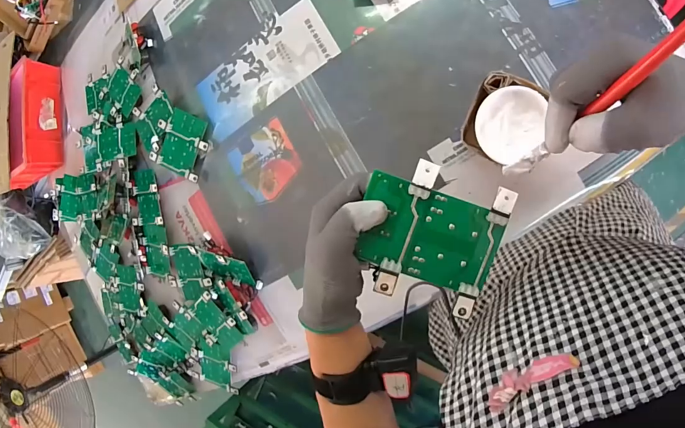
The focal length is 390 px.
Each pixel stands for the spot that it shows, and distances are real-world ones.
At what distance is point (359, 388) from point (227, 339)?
0.46 m

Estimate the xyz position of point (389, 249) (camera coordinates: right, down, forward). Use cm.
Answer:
(3.7, 2.8, 30.6)

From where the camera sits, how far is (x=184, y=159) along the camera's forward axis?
0.68 metres

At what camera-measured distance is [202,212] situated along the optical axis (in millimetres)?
716

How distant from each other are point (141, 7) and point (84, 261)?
2.222 ft

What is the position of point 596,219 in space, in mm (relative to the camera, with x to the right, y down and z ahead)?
(290, 18, 378)

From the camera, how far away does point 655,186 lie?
1072 millimetres

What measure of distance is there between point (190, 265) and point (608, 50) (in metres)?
0.74

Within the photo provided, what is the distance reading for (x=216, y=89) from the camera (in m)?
0.66

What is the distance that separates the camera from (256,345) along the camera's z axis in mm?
733

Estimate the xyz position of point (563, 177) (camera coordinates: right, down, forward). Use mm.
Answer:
(311, -42, 482)

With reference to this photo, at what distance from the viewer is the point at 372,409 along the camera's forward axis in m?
0.34

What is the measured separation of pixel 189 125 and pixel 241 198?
0.17m

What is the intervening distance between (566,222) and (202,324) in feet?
2.21

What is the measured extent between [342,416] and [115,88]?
0.78m

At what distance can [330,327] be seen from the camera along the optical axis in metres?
0.32

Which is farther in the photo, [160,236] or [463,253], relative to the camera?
[160,236]

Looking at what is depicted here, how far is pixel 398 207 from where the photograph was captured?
11.81 inches

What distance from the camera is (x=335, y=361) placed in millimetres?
337
